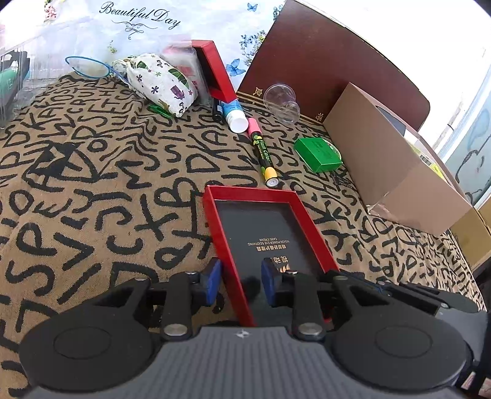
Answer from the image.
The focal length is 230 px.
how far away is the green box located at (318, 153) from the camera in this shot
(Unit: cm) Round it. Around 33 centimeters.
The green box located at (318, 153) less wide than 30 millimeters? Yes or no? No
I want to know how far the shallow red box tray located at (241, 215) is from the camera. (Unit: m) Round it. The shallow red box tray located at (241, 215) sits about 0.20 meters away.
